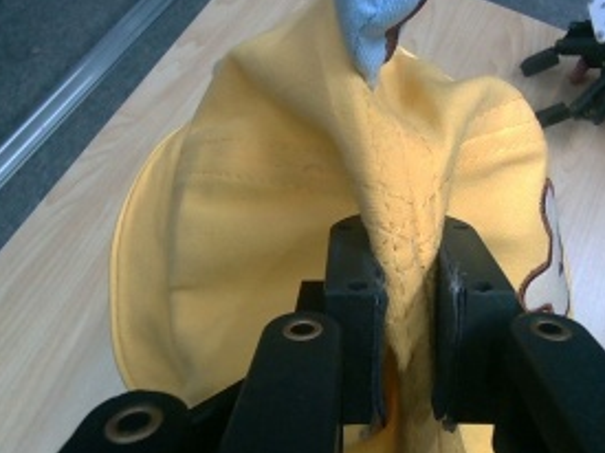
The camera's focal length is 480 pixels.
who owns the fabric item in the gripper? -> Can't tell who owns it from the photo.
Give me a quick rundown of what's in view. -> A black gripper is pinching a fold of yellow fabric that has a light blue patch at the top and a white, brown-edged patch on the right. Underneath is a pale wood-look surface, with a metal strip and dark grey area at the upper left. Part of another black mechanical-looking thing shows at the upper right.
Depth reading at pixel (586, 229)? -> around 46.6 centimeters
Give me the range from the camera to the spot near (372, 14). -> around 8.8 centimeters
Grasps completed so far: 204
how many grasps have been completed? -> 204 grasps have been completed so far.
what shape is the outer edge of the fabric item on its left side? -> It's curved and rounded.
